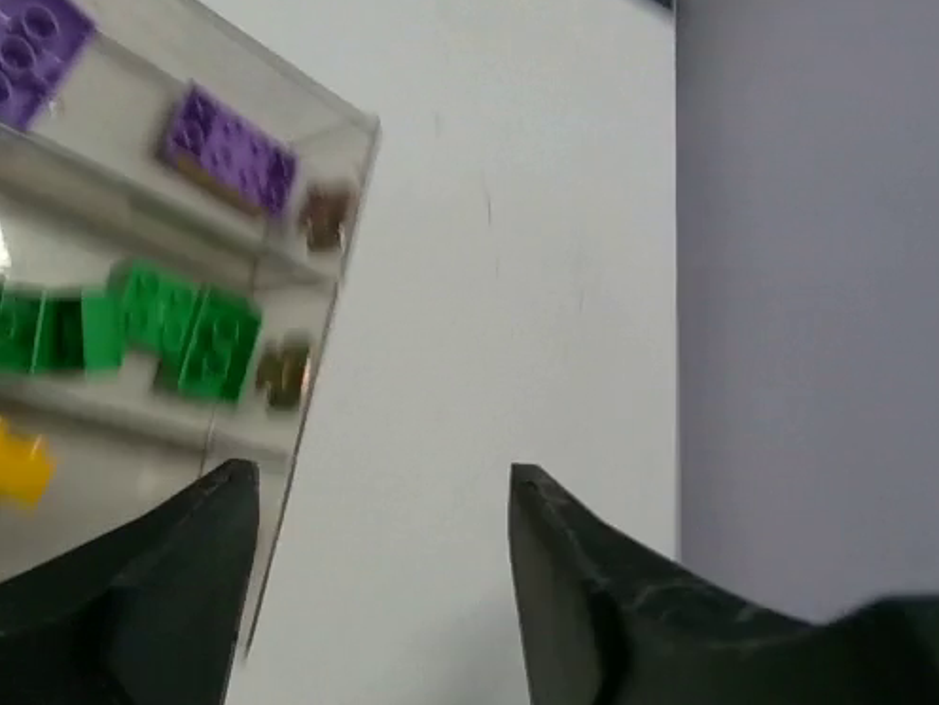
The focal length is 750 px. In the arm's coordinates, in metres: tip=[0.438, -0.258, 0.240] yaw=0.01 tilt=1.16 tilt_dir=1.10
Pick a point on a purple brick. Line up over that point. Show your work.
Purple brick: pixel (14, 61)
Where the gripper would land: (43, 460)
Gap right in the picture ≈ -0.014 m
Gap up in the picture ≈ 0.149 m
Picture right, in the arm's axes = (cos(yaw), sin(yaw)) = (cos(0.01), sin(0.01)) = (1.000, 0.010)
Picture up, in the arm's axes = (-sin(yaw), cos(yaw)) = (-0.010, 1.000)
Move = gap right × picture right + gap up × picture up = -0.014 × (1.000, 0.010) + 0.149 × (-0.010, 1.000) = (-0.015, 0.149) m
Goal = tip + move = (0.438, -0.258) + (-0.015, 0.149) = (0.423, -0.109) m
Length of the move = √((-0.015)² + 0.149²) = 0.150 m
Lined up before moving (within 0.02 m)? 0.150 ≥ 0.02, so no
